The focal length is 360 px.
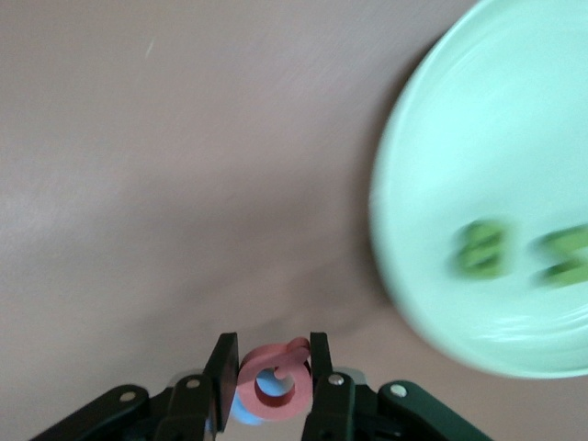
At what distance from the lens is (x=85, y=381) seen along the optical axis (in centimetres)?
20.9

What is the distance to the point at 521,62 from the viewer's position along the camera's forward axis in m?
0.17

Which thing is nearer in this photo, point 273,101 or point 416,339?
point 273,101

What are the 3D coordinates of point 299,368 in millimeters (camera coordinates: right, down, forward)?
(2, 64, 154)

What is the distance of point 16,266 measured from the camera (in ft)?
0.63

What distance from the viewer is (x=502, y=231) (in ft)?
0.62

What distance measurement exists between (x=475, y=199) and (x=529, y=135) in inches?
1.63

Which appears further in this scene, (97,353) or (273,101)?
(97,353)

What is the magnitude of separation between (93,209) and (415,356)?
7.84 inches

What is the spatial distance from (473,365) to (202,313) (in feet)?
0.54

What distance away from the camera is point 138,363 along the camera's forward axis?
207 millimetres

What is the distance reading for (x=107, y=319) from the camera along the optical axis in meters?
0.20

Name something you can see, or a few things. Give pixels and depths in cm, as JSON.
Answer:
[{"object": "pink letter", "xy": [274, 378], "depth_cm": 16.3}]

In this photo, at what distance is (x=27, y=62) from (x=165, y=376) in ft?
0.59

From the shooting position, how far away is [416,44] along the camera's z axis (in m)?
0.17

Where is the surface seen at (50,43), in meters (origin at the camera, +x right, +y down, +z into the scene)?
(-0.117, -0.085, 0.167)

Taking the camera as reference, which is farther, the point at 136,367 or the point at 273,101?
the point at 136,367

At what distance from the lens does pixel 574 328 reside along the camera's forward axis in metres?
0.20
